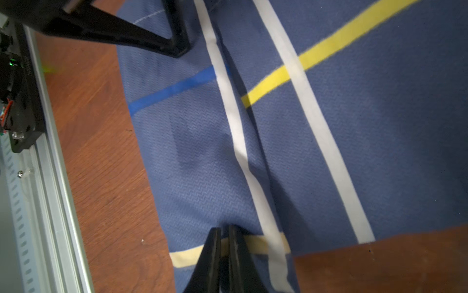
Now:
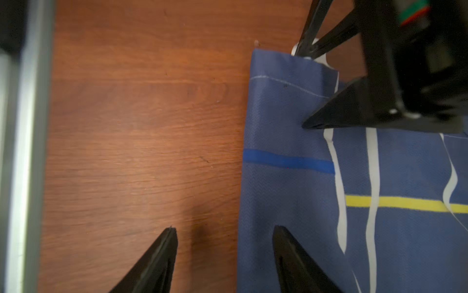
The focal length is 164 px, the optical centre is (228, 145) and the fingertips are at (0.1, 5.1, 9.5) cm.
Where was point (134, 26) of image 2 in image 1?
[73, 73]
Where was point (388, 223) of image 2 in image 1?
[329, 82]
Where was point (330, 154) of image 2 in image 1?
[210, 57]
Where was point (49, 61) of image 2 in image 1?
[54, 123]
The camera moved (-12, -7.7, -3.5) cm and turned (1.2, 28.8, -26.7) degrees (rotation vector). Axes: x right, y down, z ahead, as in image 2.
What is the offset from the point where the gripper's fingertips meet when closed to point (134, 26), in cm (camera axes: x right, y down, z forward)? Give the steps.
Same point in image 1: (73, 73)
Lens distortion: small
With the camera's turn undone = (73, 73) rotated by (-1.2, -28.8, 26.7) degrees = (-103, -148)
Shift in x = -103 - 134 = -237 px
Pixels from centre = -103 - 228 = -331 px
Depth = (focal length × move right - pixels from centre × move ahead) / shift = (164 × (-12) - (-331) × (-3.5)) / (-237) = (-1968 - 1158.5) / (-237) = -3126.5 / (-237) = 13.2 cm
Right of the camera ≈ -7.6 cm
Down from the camera ≈ -9.0 cm
Offset = (right, down, depth) - fingertips = (-7.6, -9.0, 13.2) - (0.1, 5.1, 9.5) = (-7.7, -14.1, 3.7) cm
Between the fingers? no
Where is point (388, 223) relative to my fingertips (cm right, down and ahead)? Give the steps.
Same point in image 1: (329, 82)
Lens distortion: small
With the camera's turn undone = (329, 82) rotated by (-1.2, -28.8, 26.7) degrees = (251, 122)
Shift in x = 251 - 388 = -137 px
Pixels from centre = 251 - 228 = 23 px
Depth = (focal length × move right - pixels from centre × move ahead) / shift = (164 × (-12) - 23 × (-3.5)) / (-137) = (-1968 - (-80.5)) / (-137) = -1887.5 / (-137) = 13.8 cm
Right of the camera ≈ 13.5 cm
Down from the camera ≈ 6.2 cm
Offset = (right, down, depth) - fingertips = (13.5, 6.2, 13.8) - (0.1, 5.1, 9.5) = (13.4, 1.1, 4.3) cm
Between the fingers? no
